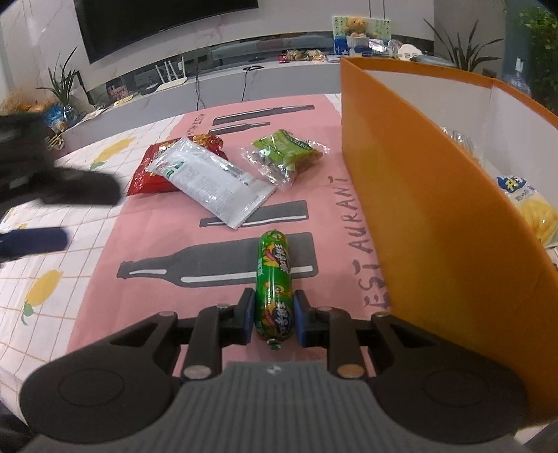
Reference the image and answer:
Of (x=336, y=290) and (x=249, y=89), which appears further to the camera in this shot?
(x=249, y=89)

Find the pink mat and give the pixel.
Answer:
(153, 240)

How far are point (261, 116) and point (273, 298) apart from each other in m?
0.35

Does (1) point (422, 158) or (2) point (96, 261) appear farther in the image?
(2) point (96, 261)

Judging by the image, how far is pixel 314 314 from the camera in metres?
0.10

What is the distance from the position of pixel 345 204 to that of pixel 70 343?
27.1 cm

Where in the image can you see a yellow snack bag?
(534,209)

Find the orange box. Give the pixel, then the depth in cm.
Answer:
(419, 195), 10.2 cm

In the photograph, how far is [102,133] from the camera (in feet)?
4.54

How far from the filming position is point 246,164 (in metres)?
0.29

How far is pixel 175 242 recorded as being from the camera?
21.9 centimetres

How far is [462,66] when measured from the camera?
1100 mm

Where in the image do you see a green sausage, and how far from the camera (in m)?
(273, 282), 0.134 m

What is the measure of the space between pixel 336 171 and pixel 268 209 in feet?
0.28

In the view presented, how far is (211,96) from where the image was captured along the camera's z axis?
130.4 centimetres

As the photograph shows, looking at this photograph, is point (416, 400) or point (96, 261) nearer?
point (416, 400)

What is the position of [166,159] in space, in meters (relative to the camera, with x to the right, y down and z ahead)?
(-0.117, -0.081, 0.257)

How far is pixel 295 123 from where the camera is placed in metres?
0.36

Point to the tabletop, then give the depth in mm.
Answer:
(52, 279), 207 mm

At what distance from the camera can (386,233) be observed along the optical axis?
0.15 m

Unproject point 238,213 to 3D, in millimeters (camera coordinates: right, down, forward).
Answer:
(-32, -19, 229)

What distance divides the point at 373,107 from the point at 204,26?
164.2 cm
